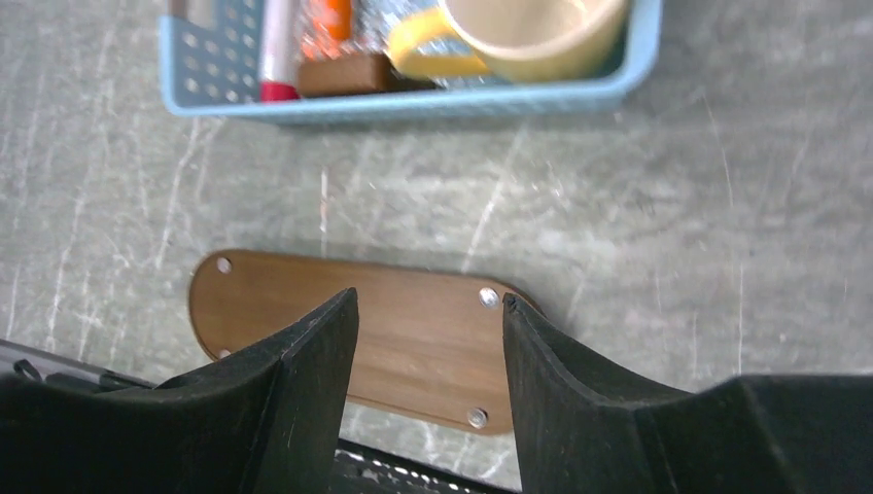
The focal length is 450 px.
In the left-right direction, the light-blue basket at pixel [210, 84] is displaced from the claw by 16.0 cm to the left.
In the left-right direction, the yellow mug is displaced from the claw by 4.0 cm to the right.
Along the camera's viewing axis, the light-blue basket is 31.2 cm out.
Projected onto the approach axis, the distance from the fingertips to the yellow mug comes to 9.3 cm.
